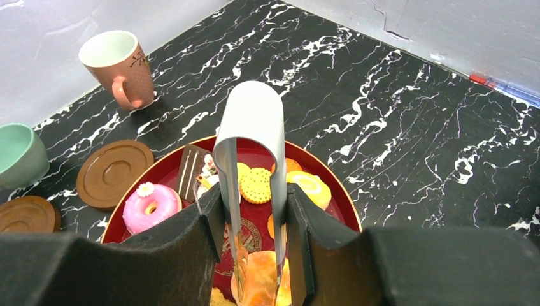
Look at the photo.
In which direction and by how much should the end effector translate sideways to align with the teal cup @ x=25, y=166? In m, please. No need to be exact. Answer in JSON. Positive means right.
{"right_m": -0.31}

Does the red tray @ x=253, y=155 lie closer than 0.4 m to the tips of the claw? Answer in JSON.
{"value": true}

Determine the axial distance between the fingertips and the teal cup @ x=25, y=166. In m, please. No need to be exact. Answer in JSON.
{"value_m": 0.14}

